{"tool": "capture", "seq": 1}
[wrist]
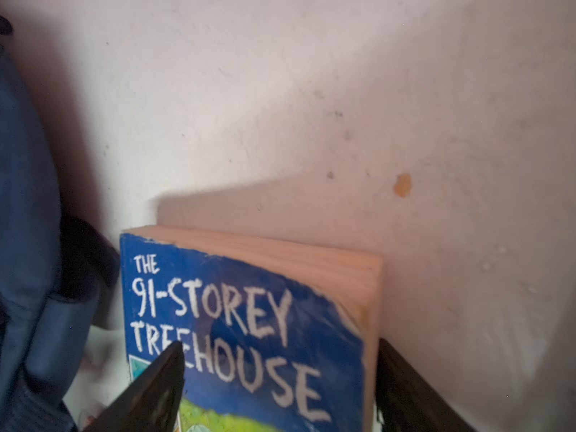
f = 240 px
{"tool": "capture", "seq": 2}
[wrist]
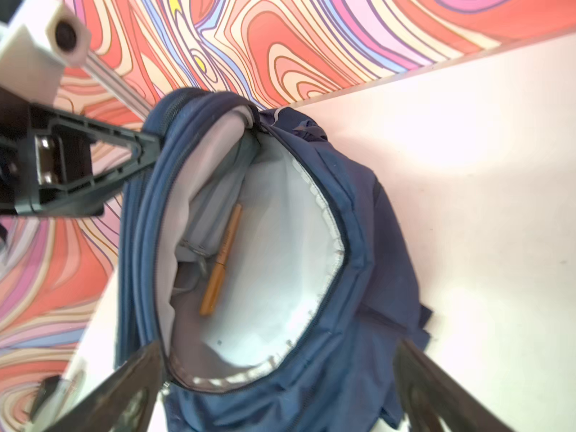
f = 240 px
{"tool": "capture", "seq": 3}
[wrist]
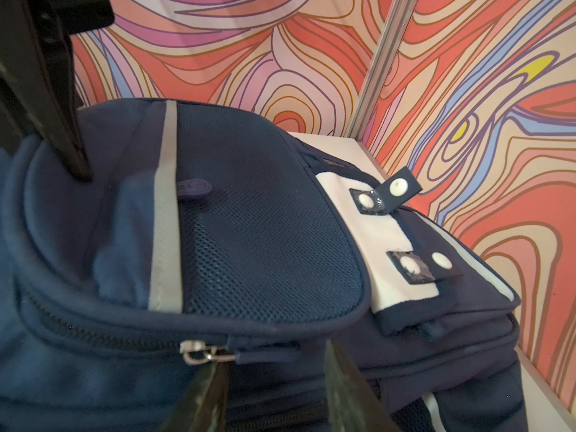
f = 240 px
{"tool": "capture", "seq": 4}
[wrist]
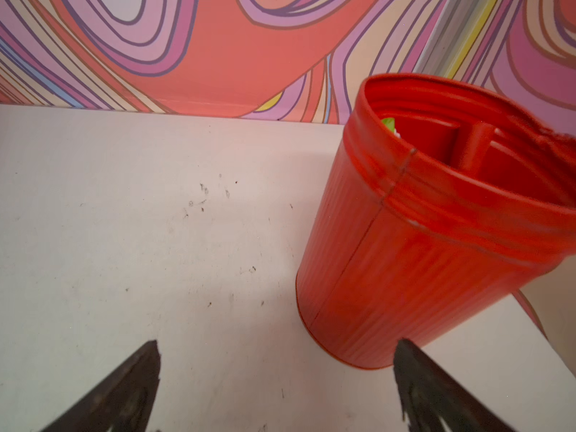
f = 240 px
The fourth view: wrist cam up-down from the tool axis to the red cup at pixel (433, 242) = up 4.0 cm
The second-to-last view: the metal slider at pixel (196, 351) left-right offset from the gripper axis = left 2.7 cm
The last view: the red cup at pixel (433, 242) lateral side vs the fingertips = right
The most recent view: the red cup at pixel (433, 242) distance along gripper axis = 1.1 cm
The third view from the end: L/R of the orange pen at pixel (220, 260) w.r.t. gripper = left
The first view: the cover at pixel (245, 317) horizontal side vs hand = left
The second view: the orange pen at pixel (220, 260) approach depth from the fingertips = 19.1 cm
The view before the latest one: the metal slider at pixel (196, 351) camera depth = 8.1 cm
